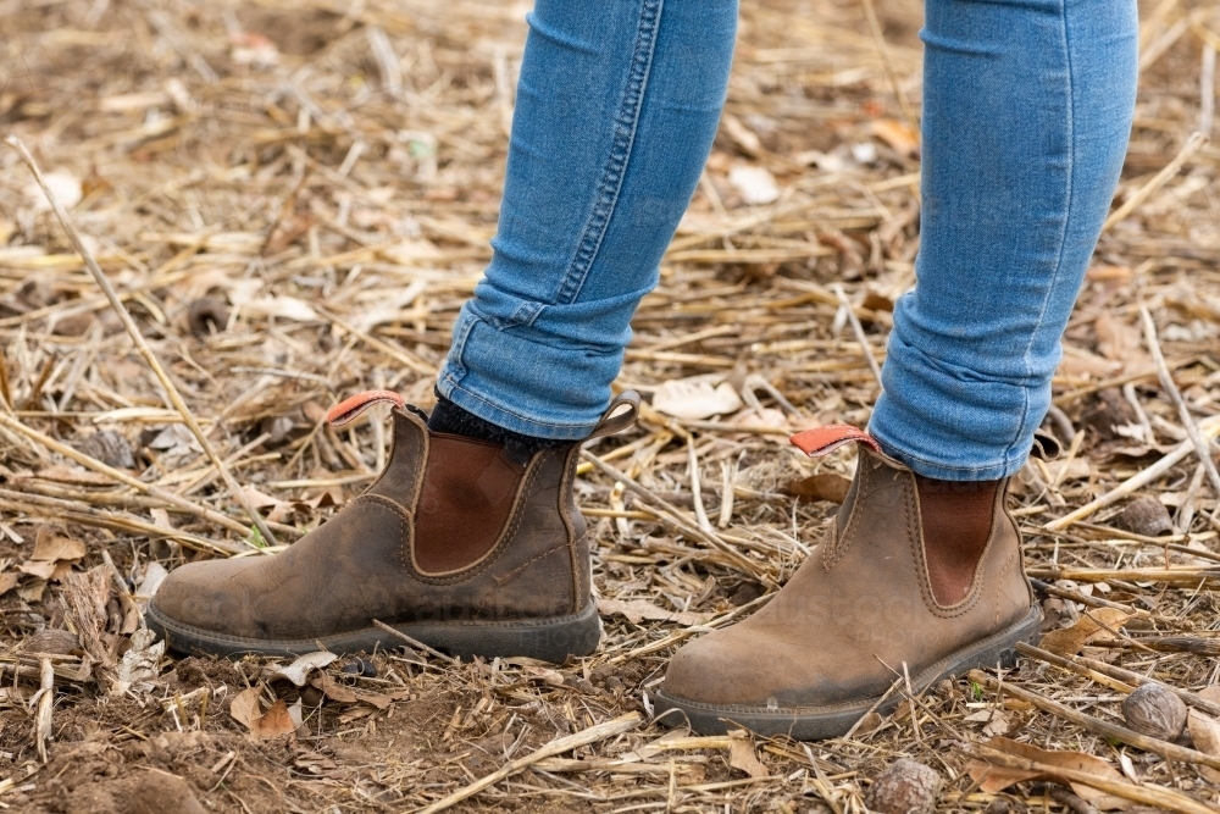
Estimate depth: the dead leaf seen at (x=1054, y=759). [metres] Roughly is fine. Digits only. 1.1
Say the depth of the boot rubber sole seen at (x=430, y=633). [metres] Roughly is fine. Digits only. 1.3
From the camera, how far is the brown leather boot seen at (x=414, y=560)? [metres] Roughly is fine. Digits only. 1.3
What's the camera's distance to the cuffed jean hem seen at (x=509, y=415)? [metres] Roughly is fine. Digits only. 1.2
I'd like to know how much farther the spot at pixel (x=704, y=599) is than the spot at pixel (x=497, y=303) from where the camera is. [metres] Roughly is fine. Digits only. 0.2
